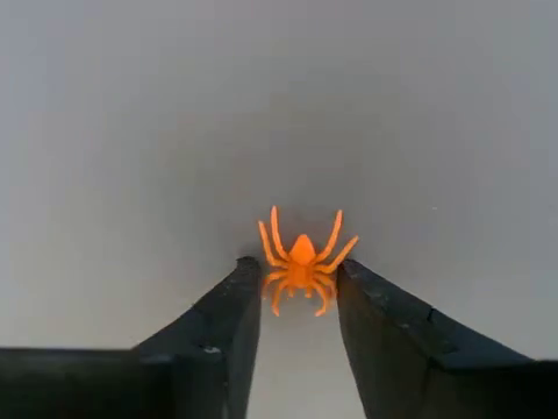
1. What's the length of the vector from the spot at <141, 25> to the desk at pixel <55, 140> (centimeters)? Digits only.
3.8
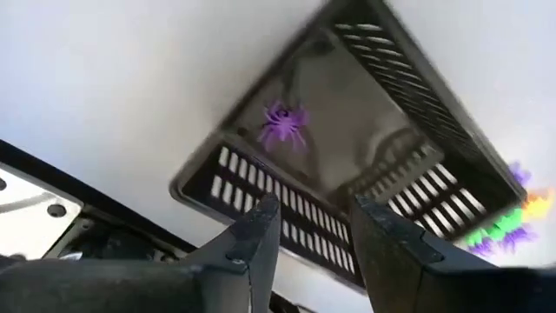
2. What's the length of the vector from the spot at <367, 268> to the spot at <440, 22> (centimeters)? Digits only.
13.3
